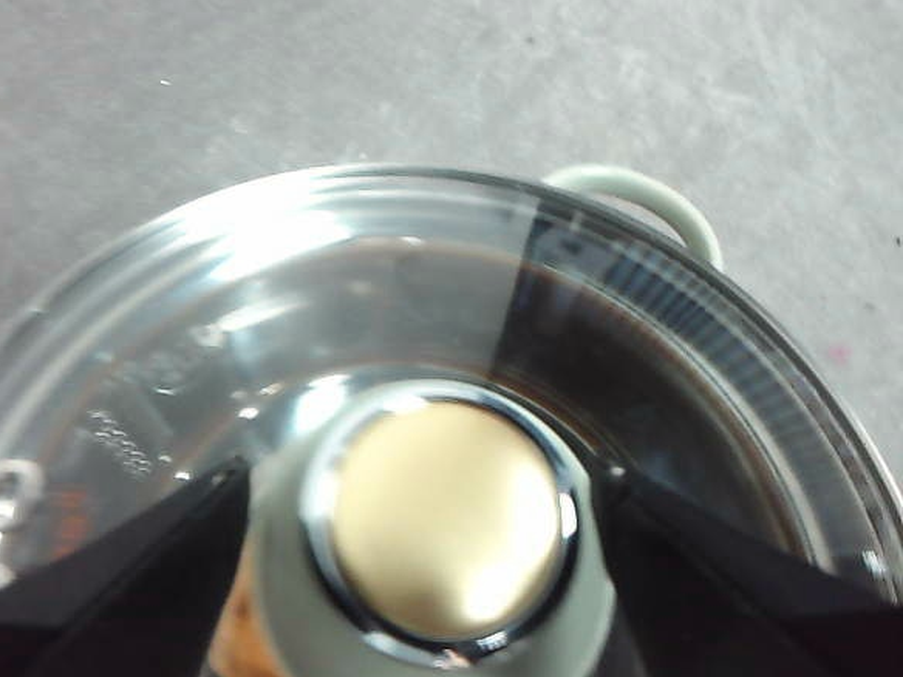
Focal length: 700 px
The lateral shift required before the jaws line up with the lid at (251, 326) is 5.2 cm left.
